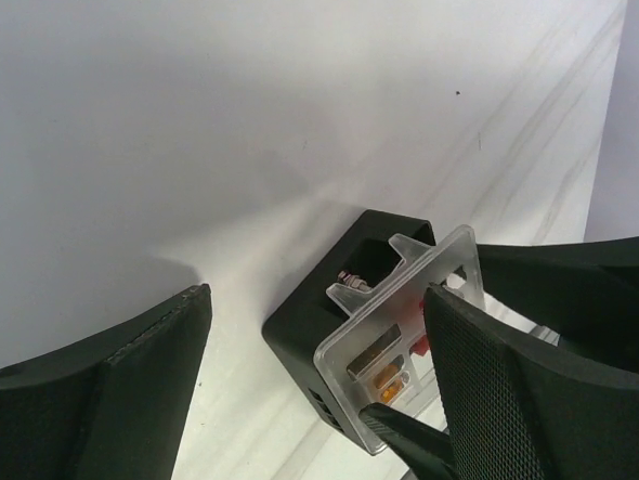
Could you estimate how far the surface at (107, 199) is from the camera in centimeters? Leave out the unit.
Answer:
12.1
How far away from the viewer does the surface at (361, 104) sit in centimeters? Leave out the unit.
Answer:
18.9
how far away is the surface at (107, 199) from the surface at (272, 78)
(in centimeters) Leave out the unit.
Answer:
7.1
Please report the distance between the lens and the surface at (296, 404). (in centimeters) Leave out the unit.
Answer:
20.7
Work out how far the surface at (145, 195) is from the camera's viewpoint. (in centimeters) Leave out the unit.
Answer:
12.9
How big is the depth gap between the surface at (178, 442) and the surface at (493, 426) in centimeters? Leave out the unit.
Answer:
2.9
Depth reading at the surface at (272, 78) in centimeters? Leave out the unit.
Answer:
15.2
